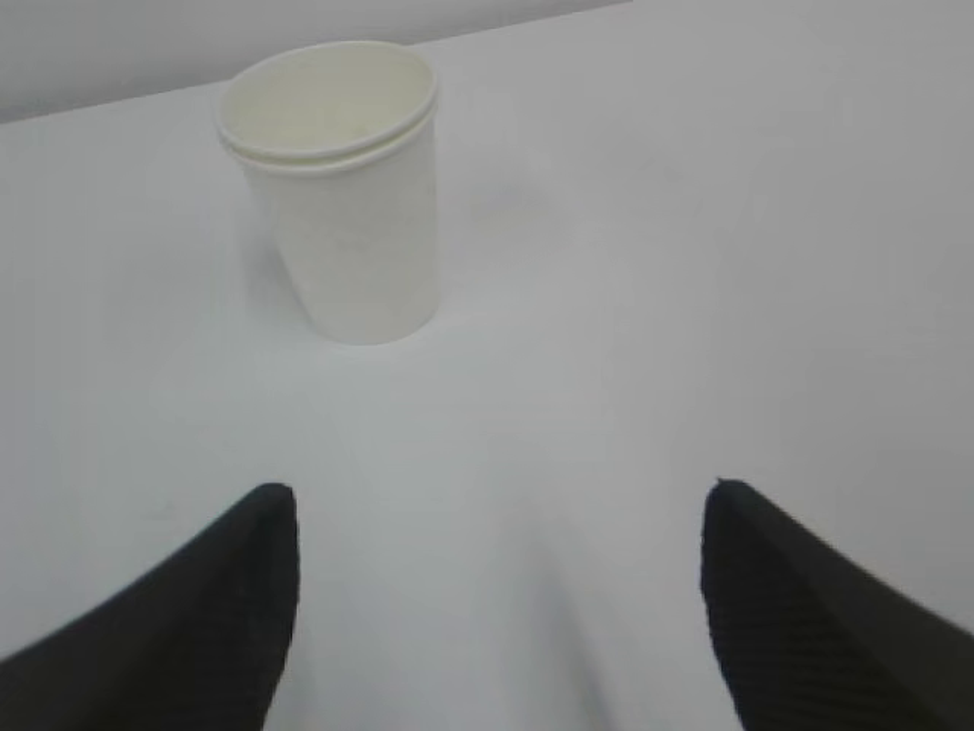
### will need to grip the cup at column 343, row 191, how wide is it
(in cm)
Approx. 5.8cm

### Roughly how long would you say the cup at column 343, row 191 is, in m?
Approx. 0.103m

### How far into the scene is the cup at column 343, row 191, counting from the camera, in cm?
Approx. 22.6cm

